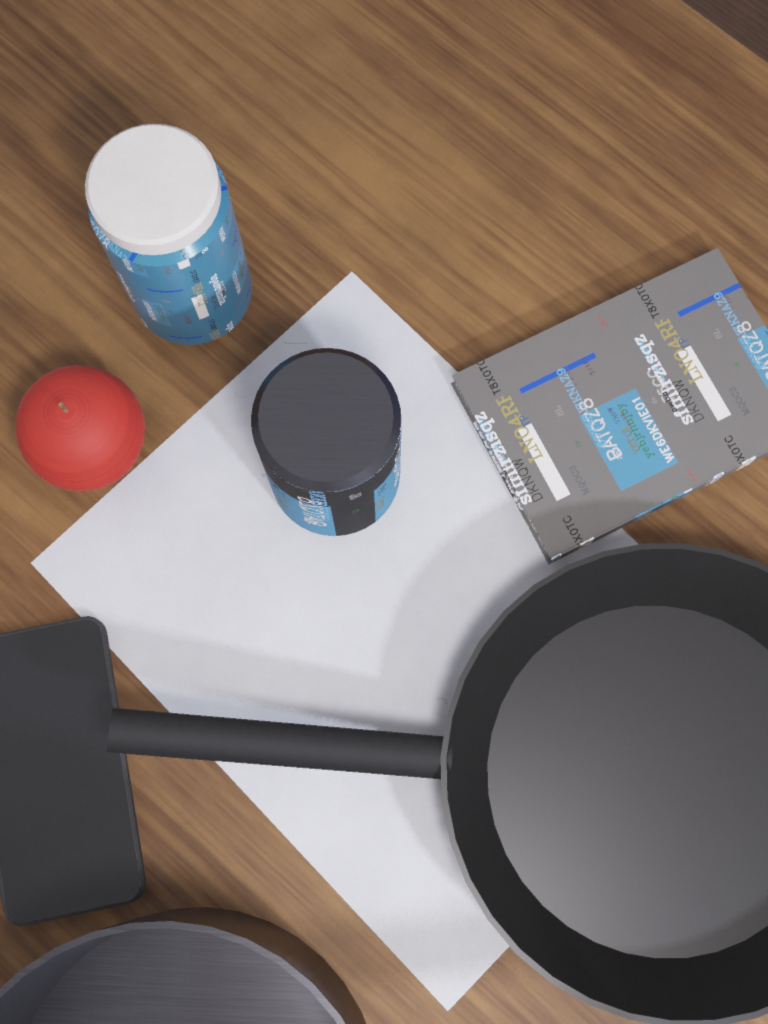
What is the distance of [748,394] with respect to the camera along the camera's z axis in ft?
2.314

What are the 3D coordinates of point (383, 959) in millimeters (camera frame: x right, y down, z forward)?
(0, 235, 650)

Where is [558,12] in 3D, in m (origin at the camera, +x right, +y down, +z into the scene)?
(0.110, -0.314, 0.779)

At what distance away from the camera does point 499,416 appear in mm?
703

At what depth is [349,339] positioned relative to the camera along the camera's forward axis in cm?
73.0

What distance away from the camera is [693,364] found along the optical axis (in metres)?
0.710

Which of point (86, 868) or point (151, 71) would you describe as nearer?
point (86, 868)

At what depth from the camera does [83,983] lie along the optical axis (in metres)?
0.645

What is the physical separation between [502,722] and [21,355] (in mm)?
351

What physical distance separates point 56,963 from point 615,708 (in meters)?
0.314

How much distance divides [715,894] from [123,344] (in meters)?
0.452

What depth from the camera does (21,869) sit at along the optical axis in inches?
25.74

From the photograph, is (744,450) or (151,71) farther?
(151,71)

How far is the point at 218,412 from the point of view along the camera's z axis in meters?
0.720

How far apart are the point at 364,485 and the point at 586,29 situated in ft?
1.188

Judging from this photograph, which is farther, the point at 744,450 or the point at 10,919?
the point at 744,450

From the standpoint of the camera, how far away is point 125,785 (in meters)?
0.664
